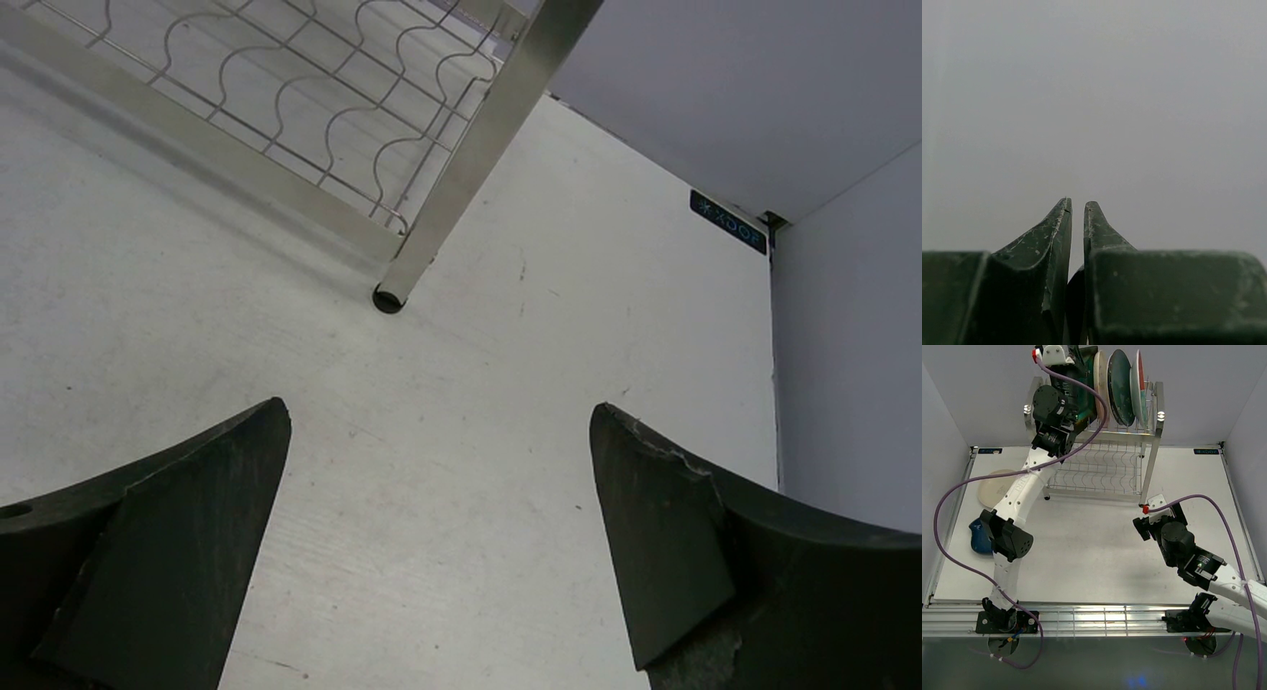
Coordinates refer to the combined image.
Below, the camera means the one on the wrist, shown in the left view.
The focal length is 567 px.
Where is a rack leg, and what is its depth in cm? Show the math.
Position in the image: (476, 158)
Edge pixels: (463, 136), (498, 159)
Size in the image = sqrt((498 - 463)^2 + (159 - 136)^2) = 42 px
Actual size ≈ 2.1 cm
Depth = focal length * actual size / size in the image = 567 * 2.1 / 42 = 28.4 cm
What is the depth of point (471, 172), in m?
0.287
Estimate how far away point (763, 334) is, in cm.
56.5
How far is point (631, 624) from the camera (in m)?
0.115
